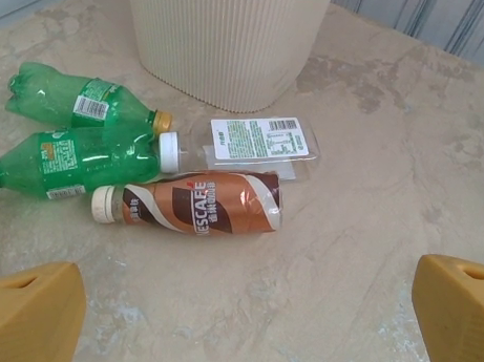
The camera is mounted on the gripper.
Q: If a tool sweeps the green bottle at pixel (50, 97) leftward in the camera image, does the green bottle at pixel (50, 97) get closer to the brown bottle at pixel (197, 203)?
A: No
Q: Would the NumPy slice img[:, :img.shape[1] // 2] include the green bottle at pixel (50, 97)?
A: Yes
